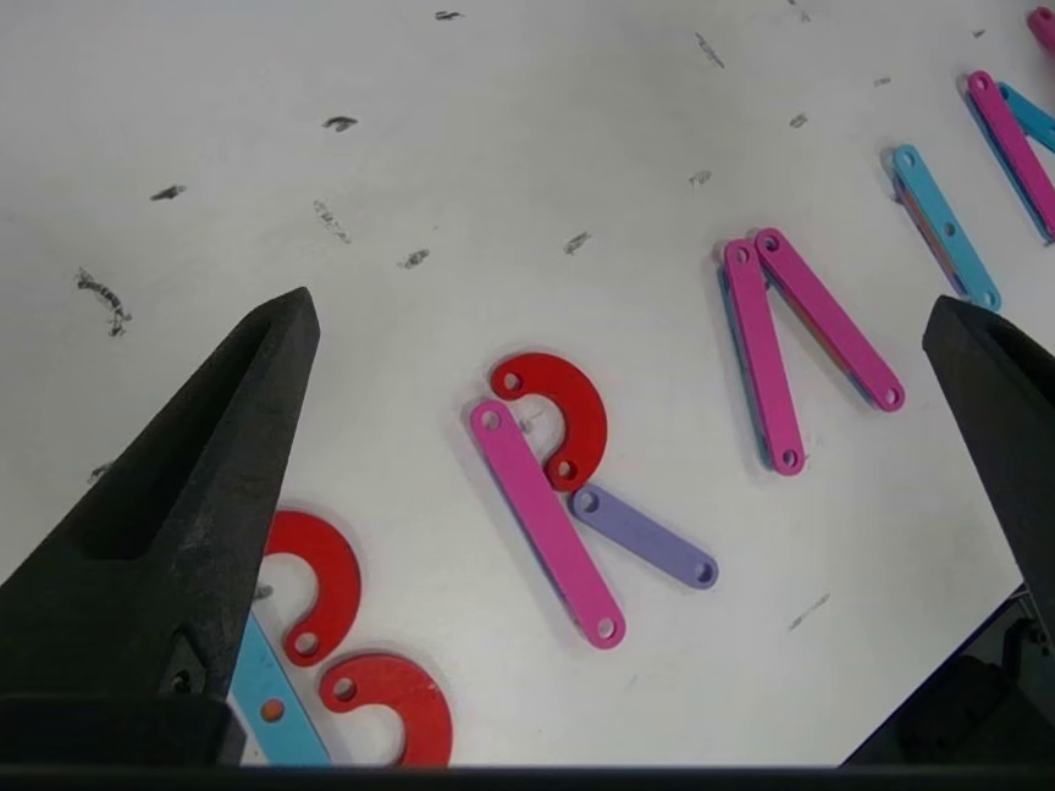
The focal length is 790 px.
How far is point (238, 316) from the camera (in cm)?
35.0
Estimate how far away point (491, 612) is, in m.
0.367
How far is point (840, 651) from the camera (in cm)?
42.4
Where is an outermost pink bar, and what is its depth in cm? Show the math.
Pixel: (793, 274)
Edge pixels: (757, 232), (900, 407)
Apparent span = √((900 − 757)² + (407 − 232)²) = 226 px
Actual span ≈ 13.1 cm
Distance = focal length × actual span ÷ apparent span = 790 × 13.1 ÷ 226 = 45.8 cm
